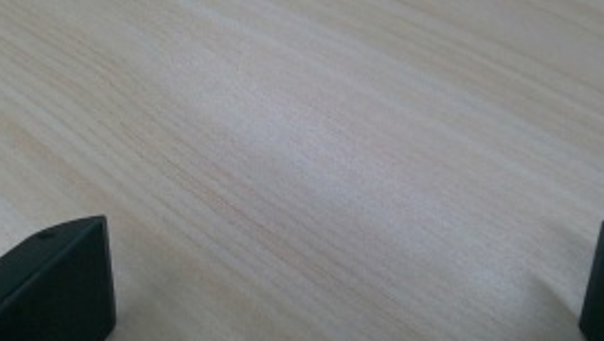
(1) What's the camera depth reading for the spot at pixel 76,237?
A) 4 inches
B) 3 inches
Solution: B
(2) What's the camera depth reading for the spot at pixel 388,317?
A) 2 inches
B) 4 inches
Solution: B
(3) What's the camera depth reading for the spot at pixel 74,223?
A) 1 inch
B) 3 inches
C) 2 inches
Solution: B
(4) What's the camera depth reading for the spot at pixel 368,123?
A) 3 inches
B) 5 inches
Solution: B
(5) What's the camera depth reading for the spot at pixel 602,56?
A) 24 inches
B) 2 inches
C) 11 inches
D) 5 inches
Solution: D
